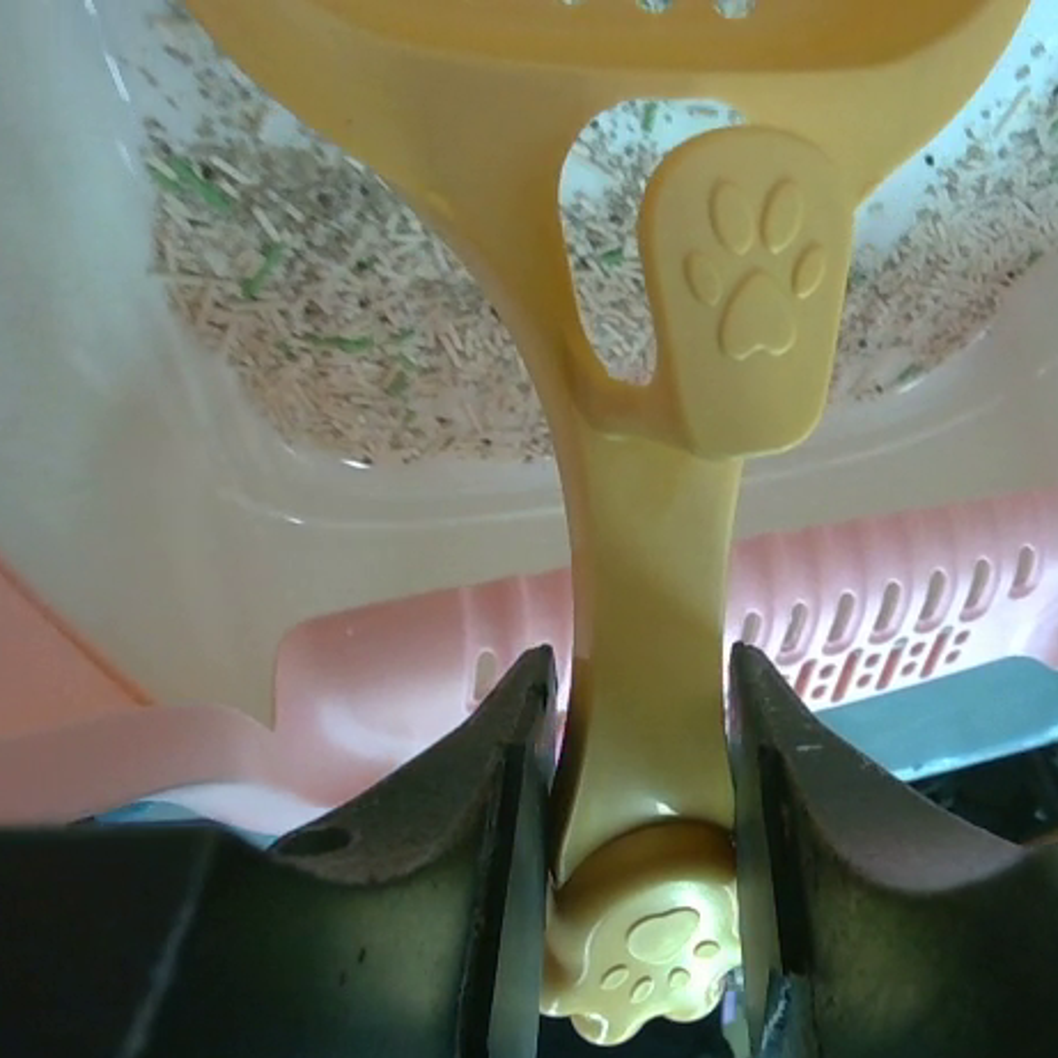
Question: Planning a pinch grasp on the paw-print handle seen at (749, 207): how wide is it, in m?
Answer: 0.019 m

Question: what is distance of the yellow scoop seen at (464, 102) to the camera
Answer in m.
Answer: 0.083 m

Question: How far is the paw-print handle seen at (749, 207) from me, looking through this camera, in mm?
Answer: 82 mm

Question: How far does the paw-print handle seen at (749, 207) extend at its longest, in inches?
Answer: 1.2 in

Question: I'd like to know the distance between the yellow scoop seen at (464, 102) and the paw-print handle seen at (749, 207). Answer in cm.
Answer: 2.8 cm

